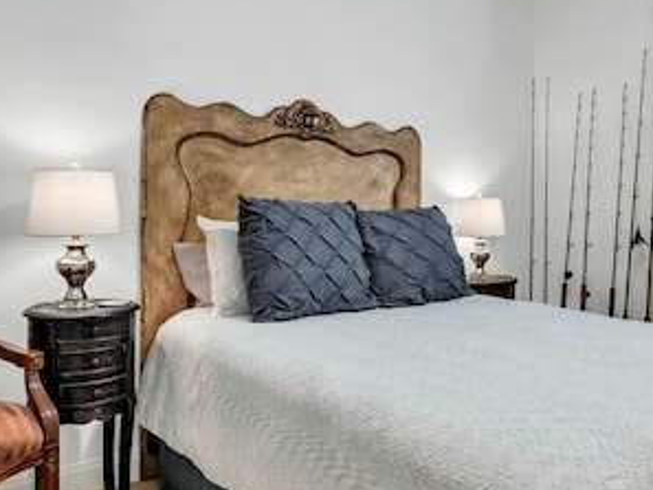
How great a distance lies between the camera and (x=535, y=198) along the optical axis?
4.02 metres

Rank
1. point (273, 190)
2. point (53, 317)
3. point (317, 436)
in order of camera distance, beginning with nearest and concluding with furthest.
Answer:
point (317, 436) < point (53, 317) < point (273, 190)

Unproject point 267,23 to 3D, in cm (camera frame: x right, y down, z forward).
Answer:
(-26, -107, 298)

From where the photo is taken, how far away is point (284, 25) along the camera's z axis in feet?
9.94

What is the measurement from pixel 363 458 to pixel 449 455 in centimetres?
22

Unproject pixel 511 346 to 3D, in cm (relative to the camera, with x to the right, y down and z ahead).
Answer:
(56, 30, 178)

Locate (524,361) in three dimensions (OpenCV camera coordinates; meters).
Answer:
(0.54, 0.31, 1.60)

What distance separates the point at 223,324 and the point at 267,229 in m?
0.39

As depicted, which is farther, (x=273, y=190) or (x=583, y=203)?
(x=583, y=203)

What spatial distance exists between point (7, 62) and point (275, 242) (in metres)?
1.18

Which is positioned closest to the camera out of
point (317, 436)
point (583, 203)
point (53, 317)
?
point (317, 436)

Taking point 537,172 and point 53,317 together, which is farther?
point 537,172

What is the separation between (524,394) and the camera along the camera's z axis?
4.35 ft

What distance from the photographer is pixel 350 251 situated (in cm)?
254

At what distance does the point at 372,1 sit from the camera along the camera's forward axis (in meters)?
3.31

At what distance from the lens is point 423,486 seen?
3.62 ft

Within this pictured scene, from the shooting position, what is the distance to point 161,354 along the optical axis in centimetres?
243

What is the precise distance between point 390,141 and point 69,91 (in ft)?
5.20

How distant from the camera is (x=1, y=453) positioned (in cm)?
187

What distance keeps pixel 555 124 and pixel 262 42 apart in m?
2.04

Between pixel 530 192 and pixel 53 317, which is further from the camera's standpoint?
pixel 530 192

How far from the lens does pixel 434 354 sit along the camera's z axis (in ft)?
5.60

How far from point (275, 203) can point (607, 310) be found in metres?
2.19
